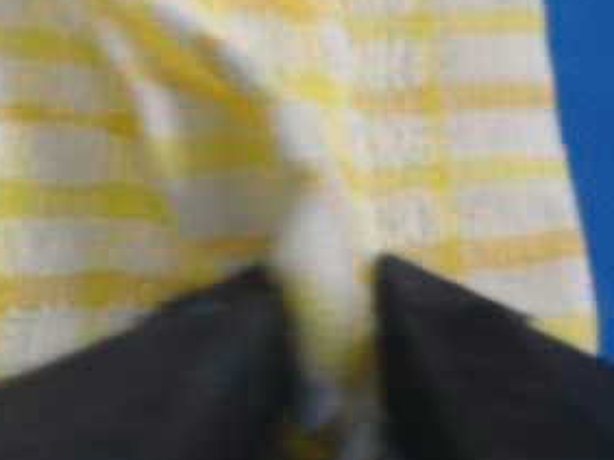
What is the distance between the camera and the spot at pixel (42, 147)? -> About 18 cm from the camera.
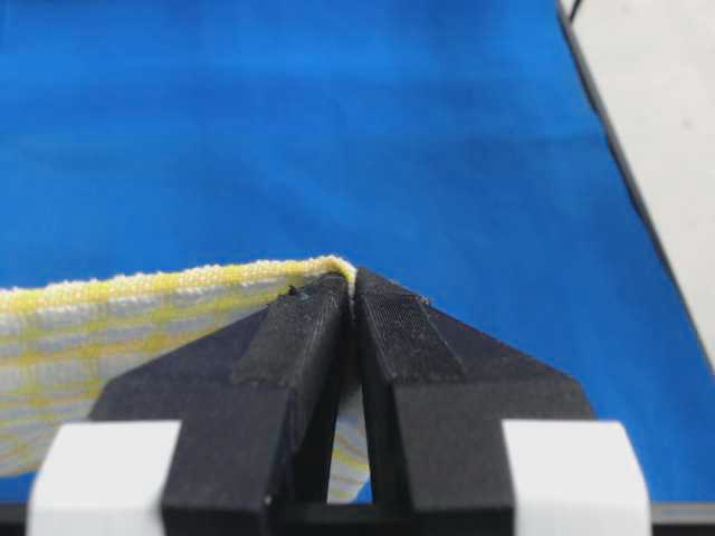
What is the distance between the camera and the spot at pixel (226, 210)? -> About 35 cm from the camera.
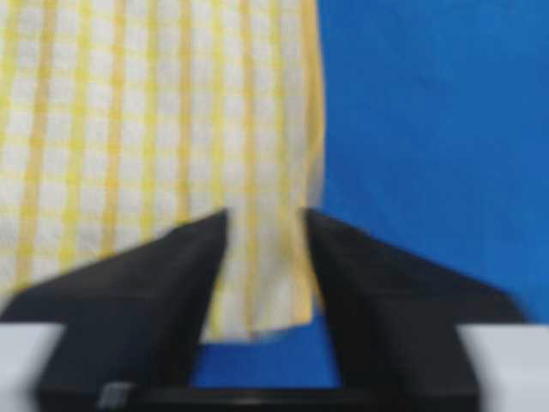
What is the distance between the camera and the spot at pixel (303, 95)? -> About 23 cm from the camera.
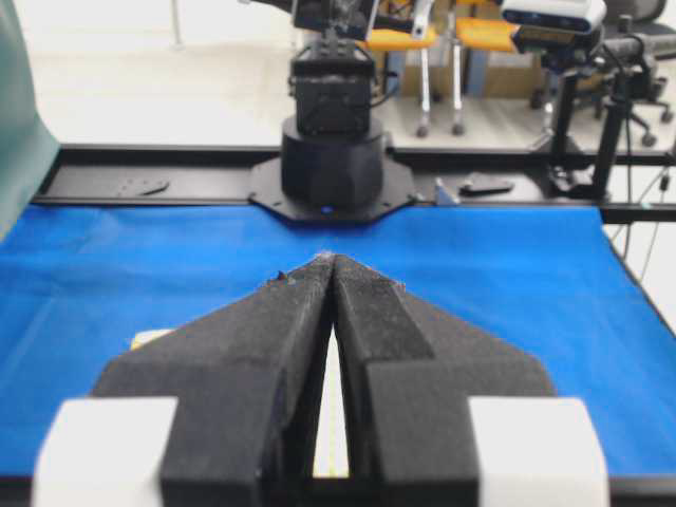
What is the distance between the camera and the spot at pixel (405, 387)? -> About 8 cm from the camera.
